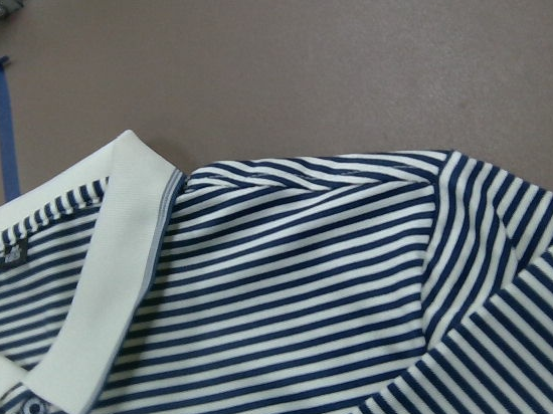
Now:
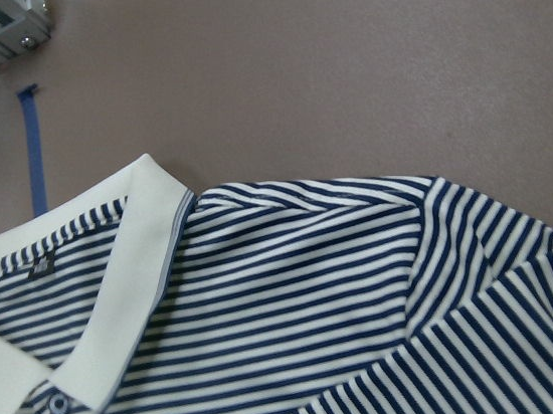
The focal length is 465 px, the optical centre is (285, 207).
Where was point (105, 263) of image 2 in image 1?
[84, 252]
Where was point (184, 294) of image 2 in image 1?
[173, 285]
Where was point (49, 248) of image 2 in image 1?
[22, 235]
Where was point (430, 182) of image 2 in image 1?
[445, 156]
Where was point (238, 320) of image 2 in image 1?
[234, 311]
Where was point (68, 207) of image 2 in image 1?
[43, 190]
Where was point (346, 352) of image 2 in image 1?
[355, 344]
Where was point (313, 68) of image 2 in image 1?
[311, 36]
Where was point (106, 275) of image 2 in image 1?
[85, 265]
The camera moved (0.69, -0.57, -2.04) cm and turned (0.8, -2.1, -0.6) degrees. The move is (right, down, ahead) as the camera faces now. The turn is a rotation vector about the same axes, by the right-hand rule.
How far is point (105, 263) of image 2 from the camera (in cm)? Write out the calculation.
Match in image 1: (84, 252)
Lens distortion: small
Without the rotation = (84, 252) rotated by (-0.8, 2.1, 0.6) degrees = (103, 256)
Disparity in y = 256 - 263 = -7 px, too small to triangulate
Depth ≈ 24.2 cm
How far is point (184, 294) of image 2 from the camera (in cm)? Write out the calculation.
Match in image 1: (173, 285)
Lens distortion: small
Without the rotation = (173, 285) rotated by (-0.8, 2.1, 0.6) degrees = (190, 290)
Disparity in x = 190 - 184 = 6 px, too small to triangulate
Depth ≈ 22.5 cm
